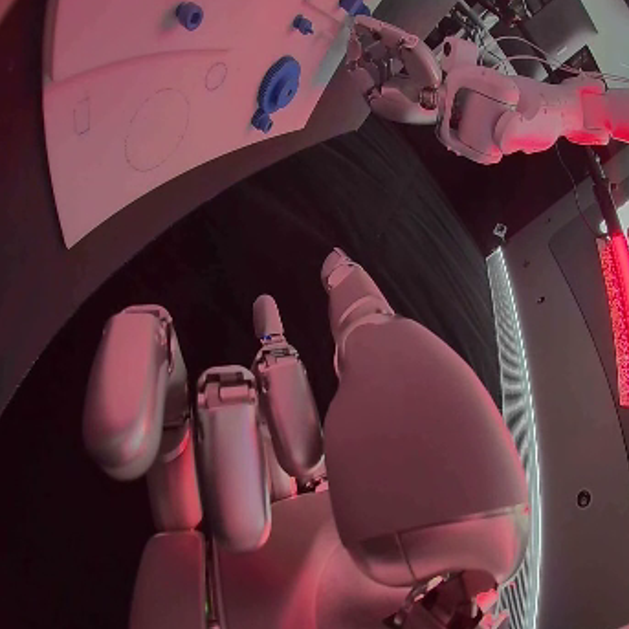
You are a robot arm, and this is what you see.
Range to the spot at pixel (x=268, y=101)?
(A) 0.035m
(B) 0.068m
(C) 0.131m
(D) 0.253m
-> (D)
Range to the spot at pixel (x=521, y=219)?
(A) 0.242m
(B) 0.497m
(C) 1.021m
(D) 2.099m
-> (D)
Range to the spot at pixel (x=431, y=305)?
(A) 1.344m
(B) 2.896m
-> (A)
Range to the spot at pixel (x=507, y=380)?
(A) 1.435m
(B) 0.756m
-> (A)
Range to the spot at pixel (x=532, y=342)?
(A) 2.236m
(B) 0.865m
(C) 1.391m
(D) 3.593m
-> (C)
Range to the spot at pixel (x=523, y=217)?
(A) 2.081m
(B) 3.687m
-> (A)
